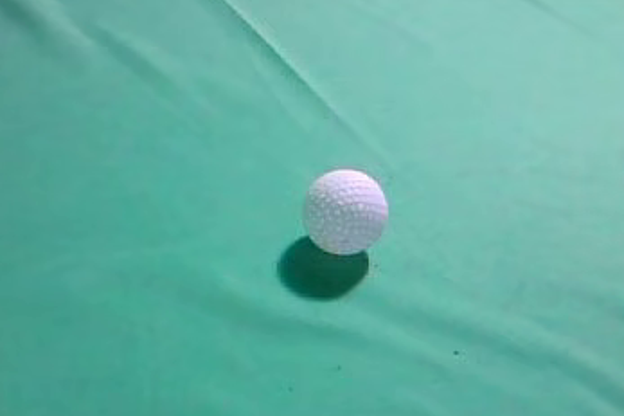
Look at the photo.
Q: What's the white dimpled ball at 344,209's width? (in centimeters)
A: 3.8 centimeters
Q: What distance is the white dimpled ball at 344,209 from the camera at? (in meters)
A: 0.400 meters
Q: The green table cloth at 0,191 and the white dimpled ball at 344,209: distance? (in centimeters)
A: 17.7 centimeters
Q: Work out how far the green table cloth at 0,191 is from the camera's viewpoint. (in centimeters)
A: 45.3 centimeters
